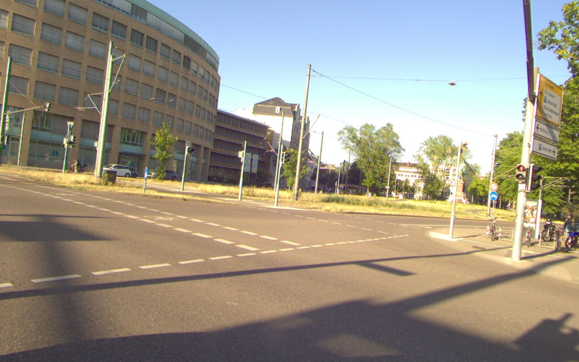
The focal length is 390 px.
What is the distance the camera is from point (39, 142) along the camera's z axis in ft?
180

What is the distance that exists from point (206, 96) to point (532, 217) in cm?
6551

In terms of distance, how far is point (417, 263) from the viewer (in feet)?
30.9

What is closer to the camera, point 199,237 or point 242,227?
point 199,237

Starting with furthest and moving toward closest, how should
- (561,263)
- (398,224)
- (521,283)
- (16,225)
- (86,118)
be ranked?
(86,118) > (398,224) > (561,263) > (521,283) > (16,225)

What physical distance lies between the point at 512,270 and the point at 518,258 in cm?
204

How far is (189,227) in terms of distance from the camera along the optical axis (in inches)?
413

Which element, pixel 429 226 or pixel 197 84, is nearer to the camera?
pixel 429 226

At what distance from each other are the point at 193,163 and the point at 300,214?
59433 mm

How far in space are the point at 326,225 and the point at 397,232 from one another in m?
3.82

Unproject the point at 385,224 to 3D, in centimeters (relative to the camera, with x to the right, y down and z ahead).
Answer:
(532, 231, 2097)

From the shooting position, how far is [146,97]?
6129 centimetres

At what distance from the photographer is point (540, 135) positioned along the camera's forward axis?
1219 centimetres

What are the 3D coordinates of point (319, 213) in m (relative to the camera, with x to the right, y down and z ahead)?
(1.75, 1.83, 22.28)

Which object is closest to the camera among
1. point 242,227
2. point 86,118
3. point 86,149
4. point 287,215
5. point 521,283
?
point 521,283

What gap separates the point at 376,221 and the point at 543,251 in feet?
26.9

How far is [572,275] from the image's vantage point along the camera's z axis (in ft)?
35.7

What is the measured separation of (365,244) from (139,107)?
56014 millimetres

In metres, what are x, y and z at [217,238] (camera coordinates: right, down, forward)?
(-1.68, 1.31, 9.20)

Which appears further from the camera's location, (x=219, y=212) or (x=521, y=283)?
(x=219, y=212)

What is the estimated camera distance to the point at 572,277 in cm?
1053

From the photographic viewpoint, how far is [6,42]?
47.2 metres

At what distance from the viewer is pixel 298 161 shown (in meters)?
33.1
